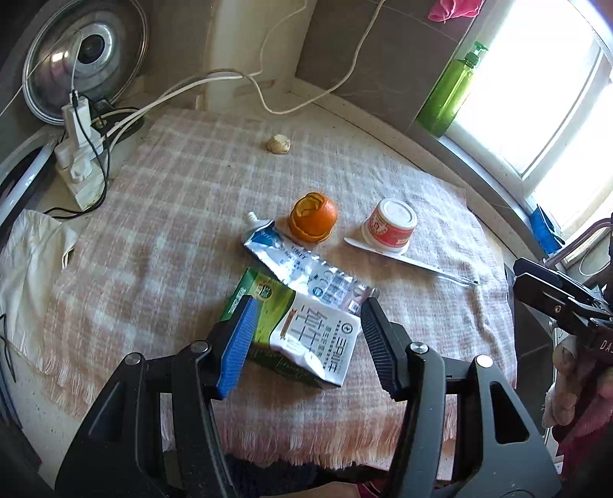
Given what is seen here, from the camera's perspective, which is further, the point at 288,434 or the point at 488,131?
the point at 488,131

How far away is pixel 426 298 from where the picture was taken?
0.260 m

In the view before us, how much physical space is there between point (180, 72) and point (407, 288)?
0.532 m

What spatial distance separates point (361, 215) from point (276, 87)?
15.89 inches

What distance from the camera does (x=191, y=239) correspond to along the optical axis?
22.6 cm

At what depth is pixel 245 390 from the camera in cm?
16.3

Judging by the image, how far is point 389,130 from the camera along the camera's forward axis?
0.488 meters

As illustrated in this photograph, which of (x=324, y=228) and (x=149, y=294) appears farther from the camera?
(x=324, y=228)

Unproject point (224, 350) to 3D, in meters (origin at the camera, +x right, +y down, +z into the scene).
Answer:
(-0.031, 0.039, 0.077)

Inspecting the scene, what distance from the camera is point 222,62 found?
0.301 m

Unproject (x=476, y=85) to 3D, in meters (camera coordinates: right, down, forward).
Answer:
(0.437, -0.409, 0.389)

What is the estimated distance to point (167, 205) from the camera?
0.238 metres

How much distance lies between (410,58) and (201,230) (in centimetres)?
51.9

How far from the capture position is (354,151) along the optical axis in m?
0.418

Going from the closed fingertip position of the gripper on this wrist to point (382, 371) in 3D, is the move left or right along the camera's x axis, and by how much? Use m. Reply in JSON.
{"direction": "right", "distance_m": 0.028}

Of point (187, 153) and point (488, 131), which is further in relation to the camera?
point (488, 131)

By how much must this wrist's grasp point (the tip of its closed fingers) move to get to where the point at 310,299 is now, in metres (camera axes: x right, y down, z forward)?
(0.003, 0.010, 0.057)

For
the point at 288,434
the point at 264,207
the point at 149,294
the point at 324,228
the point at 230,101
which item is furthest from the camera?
the point at 230,101

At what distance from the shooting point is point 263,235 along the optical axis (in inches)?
9.52

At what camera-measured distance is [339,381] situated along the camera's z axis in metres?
0.152

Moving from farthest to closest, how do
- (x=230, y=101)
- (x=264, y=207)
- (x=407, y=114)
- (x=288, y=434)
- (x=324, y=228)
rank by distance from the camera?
1. (x=407, y=114)
2. (x=230, y=101)
3. (x=264, y=207)
4. (x=324, y=228)
5. (x=288, y=434)

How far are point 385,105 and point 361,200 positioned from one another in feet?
0.984

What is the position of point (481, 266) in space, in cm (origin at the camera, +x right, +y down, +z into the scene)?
(30.8, 4.1, 33.6)

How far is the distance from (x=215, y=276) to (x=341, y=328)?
0.126 metres

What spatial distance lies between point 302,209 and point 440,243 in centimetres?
22.7

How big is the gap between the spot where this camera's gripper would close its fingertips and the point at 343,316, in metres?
0.069

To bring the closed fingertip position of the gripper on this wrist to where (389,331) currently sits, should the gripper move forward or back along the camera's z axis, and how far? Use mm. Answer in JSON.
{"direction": "back", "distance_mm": 44}
